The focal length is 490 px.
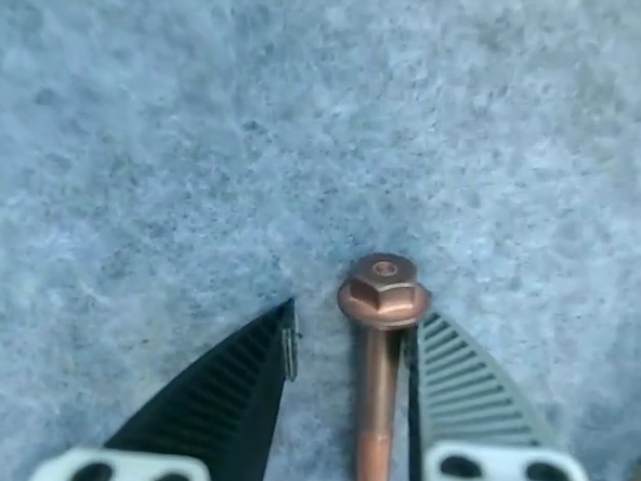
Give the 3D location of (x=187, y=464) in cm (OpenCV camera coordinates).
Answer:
(-2.1, 3.5, 7.7)

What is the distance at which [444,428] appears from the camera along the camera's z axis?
8.8 centimetres

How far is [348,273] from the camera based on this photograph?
11.5 centimetres

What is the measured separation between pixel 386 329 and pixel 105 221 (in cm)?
6.8

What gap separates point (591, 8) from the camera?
0.321 ft

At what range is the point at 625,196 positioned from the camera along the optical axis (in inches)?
4.40

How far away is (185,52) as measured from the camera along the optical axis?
9.7 cm

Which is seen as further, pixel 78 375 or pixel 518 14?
pixel 78 375

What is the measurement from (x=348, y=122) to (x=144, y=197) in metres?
0.047

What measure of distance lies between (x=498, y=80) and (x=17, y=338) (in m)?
0.125

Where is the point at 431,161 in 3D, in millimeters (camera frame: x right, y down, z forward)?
(24, -17, 107)

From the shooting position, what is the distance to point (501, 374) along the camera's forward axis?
3.90 inches

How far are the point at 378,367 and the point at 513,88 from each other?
0.068 metres

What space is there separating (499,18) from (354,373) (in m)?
0.087

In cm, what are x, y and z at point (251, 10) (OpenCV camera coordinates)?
(-1.3, -4.5, 9.5)

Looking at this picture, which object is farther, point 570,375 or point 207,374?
point 570,375

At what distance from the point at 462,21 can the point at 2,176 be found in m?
0.101

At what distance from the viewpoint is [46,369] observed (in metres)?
0.122

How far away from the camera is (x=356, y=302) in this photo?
107 mm

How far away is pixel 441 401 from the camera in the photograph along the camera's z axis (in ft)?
0.307
